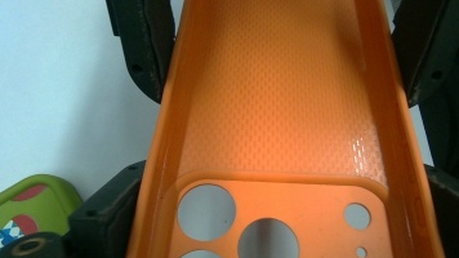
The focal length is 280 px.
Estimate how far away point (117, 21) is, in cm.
7.4
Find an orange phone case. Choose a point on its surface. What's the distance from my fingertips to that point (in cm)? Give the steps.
Where the fingertips would meet: pixel (278, 170), depth ≈ 11.2 cm
Orange phone case: pixel (284, 129), depth ≈ 8.6 cm
Forward = object depth − fingertip depth = 8.6 − 11.2 = -2.6 cm
Right of the fingertips ≈ -0.1 cm
Down from the fingertips ≈ -1.4 cm
Total distance = √(forward² + right² + down²) = √((-2.6)² + (-0.1)² + (-1.4)²) = 3.0 cm
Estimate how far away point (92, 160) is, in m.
0.167
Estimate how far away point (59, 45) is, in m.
0.198
